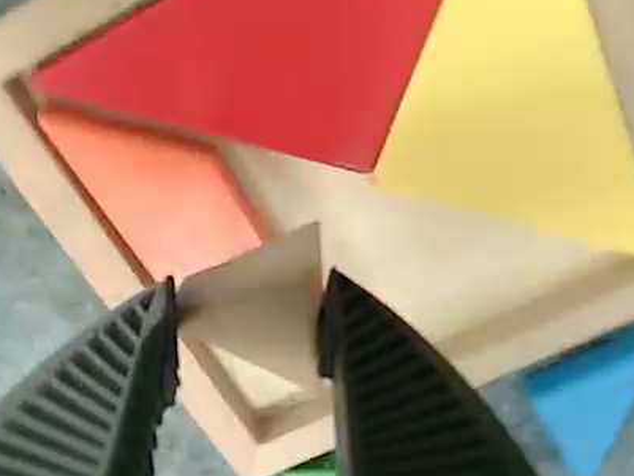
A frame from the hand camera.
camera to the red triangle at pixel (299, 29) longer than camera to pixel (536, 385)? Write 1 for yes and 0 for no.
0
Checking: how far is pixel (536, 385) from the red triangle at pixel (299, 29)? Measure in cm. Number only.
11.0
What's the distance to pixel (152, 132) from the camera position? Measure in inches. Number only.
5.7
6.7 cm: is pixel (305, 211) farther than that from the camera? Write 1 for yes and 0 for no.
1
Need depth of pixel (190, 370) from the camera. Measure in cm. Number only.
17.1
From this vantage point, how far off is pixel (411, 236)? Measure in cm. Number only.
16.5
